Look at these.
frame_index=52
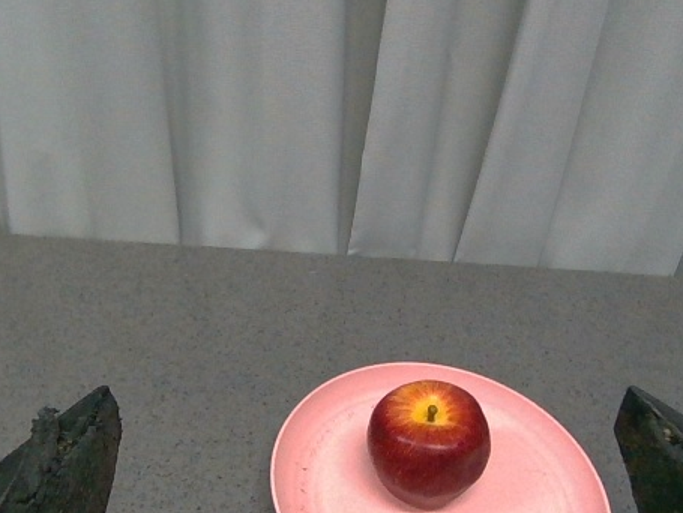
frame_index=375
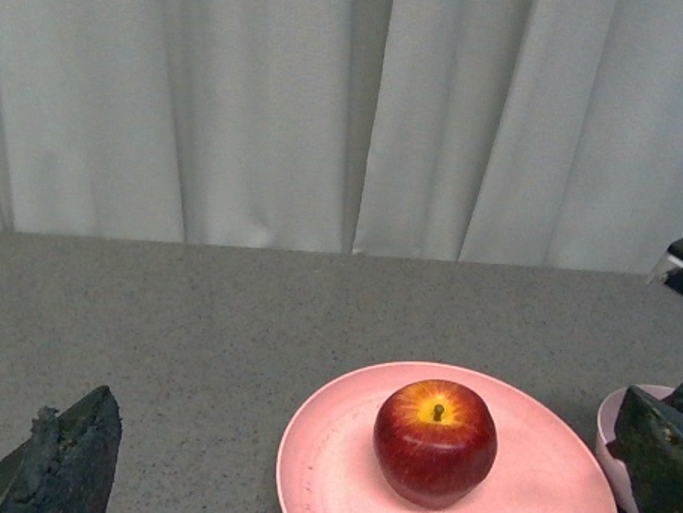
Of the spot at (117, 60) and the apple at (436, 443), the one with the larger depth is the spot at (117, 60).
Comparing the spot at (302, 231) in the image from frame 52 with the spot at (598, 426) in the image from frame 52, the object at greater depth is the spot at (302, 231) in the image from frame 52.
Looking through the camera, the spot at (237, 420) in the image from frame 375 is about 46.3 centimetres away.
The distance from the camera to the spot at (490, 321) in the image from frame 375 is 61.6 centimetres.
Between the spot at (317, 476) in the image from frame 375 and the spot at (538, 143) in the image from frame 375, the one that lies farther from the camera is the spot at (538, 143) in the image from frame 375.
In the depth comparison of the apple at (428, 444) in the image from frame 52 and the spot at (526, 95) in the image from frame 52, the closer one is the apple at (428, 444) in the image from frame 52.
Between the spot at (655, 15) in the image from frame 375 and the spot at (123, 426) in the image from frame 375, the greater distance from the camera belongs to the spot at (655, 15) in the image from frame 375.
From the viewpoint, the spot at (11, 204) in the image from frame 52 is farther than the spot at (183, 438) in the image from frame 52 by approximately 24.2 centimetres.
